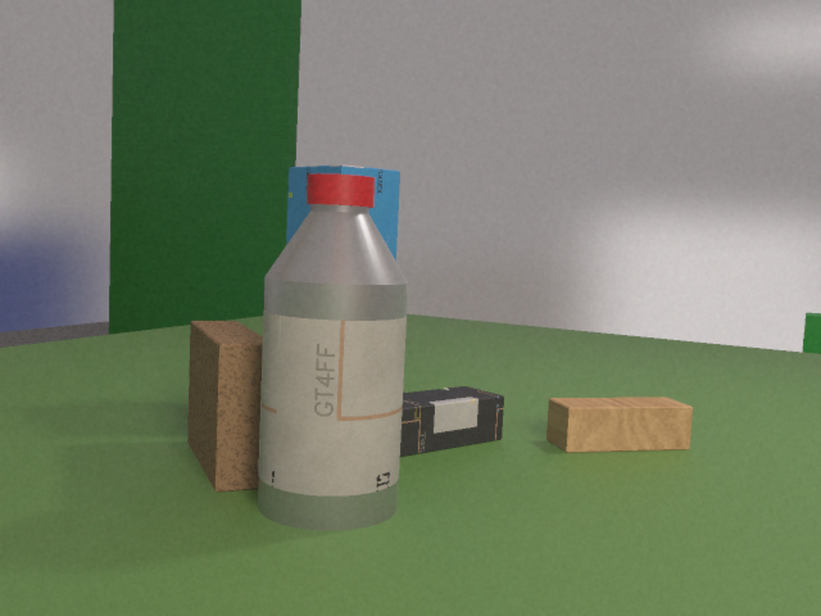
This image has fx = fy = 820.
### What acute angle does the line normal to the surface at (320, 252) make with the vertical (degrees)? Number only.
58

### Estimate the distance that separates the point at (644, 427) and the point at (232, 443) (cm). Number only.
25.6

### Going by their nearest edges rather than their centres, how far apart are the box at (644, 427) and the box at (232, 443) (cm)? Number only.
18.5

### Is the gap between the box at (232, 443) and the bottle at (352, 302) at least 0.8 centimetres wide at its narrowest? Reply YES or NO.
NO

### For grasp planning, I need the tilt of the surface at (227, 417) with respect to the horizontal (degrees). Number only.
90

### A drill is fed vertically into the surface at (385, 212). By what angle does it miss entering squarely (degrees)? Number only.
90

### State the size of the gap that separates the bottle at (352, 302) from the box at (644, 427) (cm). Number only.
14.2

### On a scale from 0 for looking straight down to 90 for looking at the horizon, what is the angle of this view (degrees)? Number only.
85

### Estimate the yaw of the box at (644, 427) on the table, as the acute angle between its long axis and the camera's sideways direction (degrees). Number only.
15

